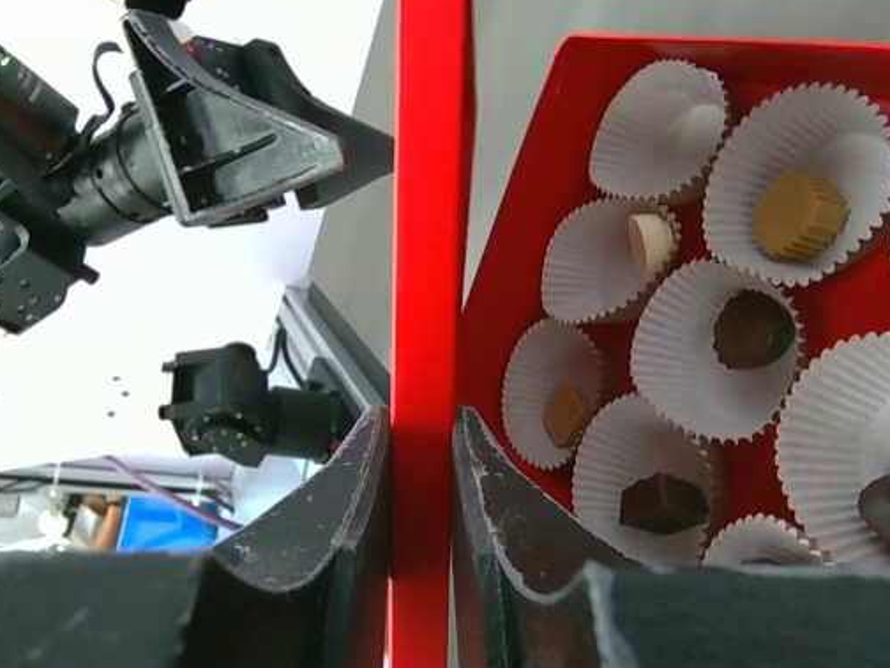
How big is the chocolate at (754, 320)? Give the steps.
True size ≈ 2.9 cm
Endpoints: (754, 290), (754, 368)
Apparent size = 368 - 290 = 78 px
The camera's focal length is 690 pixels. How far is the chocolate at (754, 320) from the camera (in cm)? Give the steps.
Depth = focal length · true size / apparent size = 690 · 2.9 / 78 = 25.7 cm
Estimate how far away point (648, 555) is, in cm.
27.6
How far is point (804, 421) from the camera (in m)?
0.228
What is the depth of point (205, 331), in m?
0.895
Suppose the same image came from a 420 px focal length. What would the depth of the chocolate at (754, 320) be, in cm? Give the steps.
Depth = focal length · true size / apparent size = 420 · 2.9 / 78 = 15.6 cm
